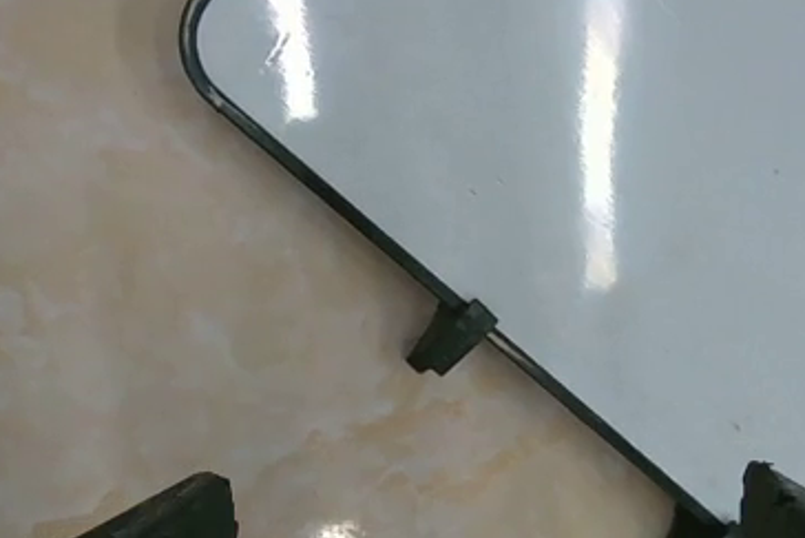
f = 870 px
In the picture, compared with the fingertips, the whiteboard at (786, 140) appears higher.
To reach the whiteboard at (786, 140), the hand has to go right.
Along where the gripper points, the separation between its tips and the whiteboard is 20.9 centimeters.
